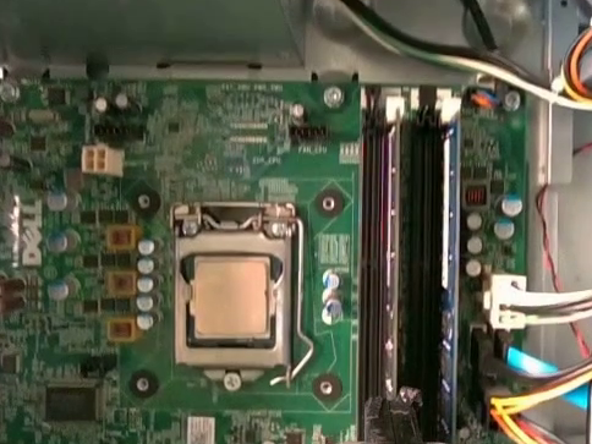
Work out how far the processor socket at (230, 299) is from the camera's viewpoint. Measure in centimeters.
~19.2 centimeters.
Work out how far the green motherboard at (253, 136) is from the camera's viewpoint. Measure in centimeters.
~19.8 centimeters.
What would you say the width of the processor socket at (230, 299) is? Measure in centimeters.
~3.2 centimeters.
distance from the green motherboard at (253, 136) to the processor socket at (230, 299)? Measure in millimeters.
~66 millimeters.
